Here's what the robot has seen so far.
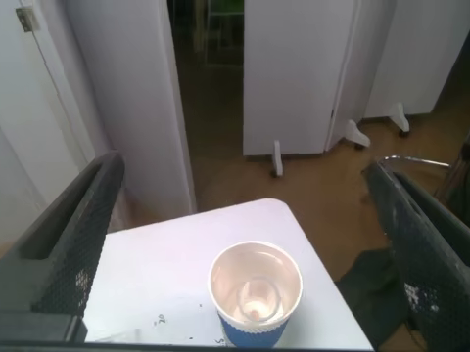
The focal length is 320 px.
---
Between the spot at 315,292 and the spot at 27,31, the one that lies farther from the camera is the spot at 27,31.
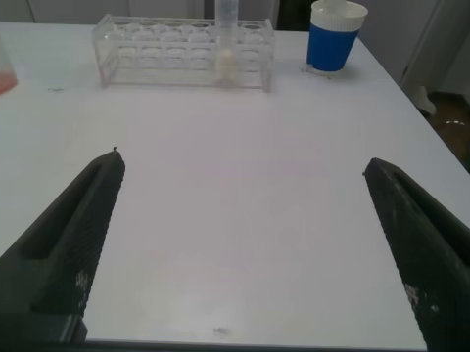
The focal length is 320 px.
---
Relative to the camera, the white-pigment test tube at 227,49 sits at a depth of 0.42 m.
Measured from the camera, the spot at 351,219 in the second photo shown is 0.29 m away.
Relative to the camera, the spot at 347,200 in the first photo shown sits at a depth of 1.39 m.
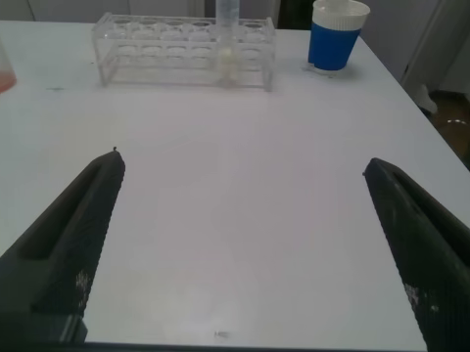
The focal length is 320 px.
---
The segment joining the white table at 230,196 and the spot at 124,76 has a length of 0.27 m.
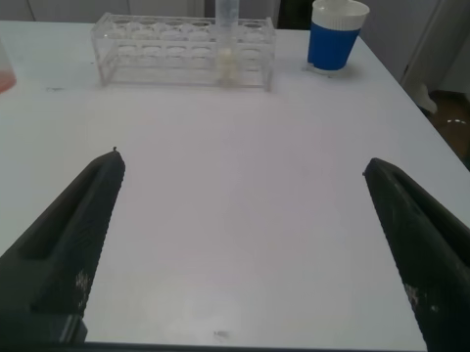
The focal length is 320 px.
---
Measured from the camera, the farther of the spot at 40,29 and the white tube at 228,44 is the spot at 40,29.
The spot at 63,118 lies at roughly 0.37 m from the camera.
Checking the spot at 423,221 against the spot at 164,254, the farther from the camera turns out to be the spot at 164,254.
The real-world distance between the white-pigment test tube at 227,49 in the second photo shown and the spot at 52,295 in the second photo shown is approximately 0.41 m.
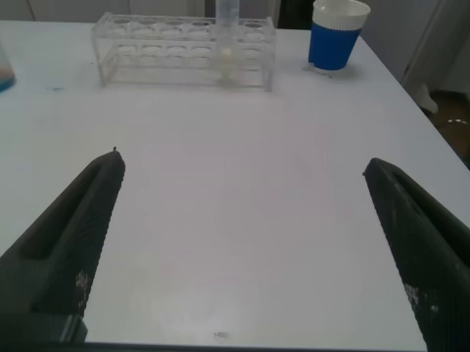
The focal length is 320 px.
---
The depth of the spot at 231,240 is 0.27 m.
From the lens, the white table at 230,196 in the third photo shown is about 0.30 m away.
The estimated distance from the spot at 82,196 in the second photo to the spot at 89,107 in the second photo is 0.35 m.
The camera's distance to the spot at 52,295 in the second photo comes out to 0.07 m.
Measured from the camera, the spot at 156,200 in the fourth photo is 0.29 m away.
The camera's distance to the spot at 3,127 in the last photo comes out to 0.36 m.
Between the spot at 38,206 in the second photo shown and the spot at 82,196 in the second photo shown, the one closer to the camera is the spot at 82,196 in the second photo shown.
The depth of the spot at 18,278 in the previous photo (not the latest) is 0.07 m.
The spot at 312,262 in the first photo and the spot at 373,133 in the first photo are 1.53 m apart.
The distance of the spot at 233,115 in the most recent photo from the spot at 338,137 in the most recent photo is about 0.13 m.
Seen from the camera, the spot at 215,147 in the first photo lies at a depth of 1.68 m.
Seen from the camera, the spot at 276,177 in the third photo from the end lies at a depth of 0.32 m.
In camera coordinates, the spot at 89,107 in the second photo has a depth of 0.40 m.
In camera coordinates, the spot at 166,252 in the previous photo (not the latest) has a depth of 0.25 m.
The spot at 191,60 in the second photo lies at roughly 0.44 m from the camera.
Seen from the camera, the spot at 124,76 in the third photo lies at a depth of 0.45 m.
